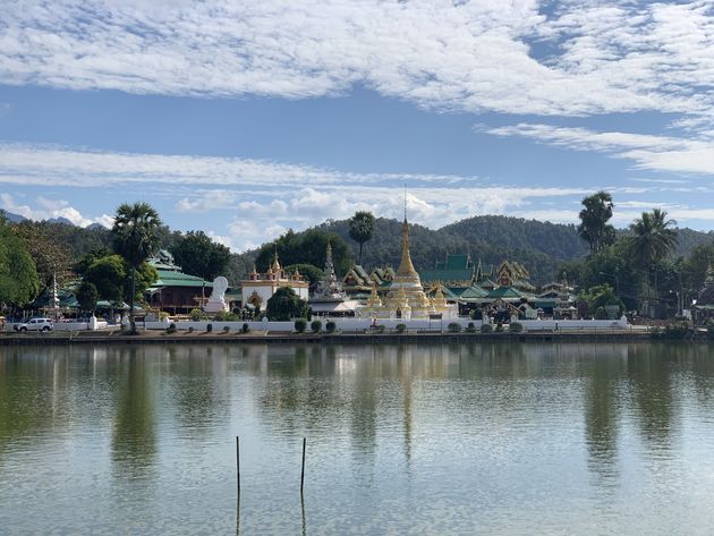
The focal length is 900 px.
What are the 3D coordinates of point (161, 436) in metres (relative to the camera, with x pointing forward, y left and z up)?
(29.56, 6.42, -5.55)

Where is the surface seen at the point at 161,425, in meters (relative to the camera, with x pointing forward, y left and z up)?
(31.78, 6.90, -5.56)

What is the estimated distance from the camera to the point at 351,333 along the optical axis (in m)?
76.1

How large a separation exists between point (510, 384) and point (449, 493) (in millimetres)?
21846

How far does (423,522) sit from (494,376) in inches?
1106

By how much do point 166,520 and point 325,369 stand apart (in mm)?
31676

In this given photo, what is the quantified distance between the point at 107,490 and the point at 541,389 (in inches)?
946

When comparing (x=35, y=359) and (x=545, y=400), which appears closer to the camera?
(x=545, y=400)

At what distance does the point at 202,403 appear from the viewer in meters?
37.1

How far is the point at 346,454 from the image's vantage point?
86.8 feet

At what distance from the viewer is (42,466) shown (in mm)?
25188

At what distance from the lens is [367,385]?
43.2 metres

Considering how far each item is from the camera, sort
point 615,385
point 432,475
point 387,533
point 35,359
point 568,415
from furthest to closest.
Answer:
point 35,359
point 615,385
point 568,415
point 432,475
point 387,533

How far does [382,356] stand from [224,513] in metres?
41.7

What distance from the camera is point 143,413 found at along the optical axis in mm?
34938

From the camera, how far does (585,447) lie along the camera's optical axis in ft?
90.9

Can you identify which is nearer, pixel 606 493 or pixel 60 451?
pixel 606 493

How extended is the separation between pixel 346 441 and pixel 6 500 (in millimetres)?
10630

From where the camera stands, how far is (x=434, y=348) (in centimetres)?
6988

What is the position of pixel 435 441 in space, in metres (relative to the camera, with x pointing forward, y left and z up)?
(28.52, -2.50, -5.49)

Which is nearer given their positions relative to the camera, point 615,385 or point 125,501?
point 125,501

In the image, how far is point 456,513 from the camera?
67.5 feet

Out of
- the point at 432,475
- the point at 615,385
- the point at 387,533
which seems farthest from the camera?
the point at 615,385
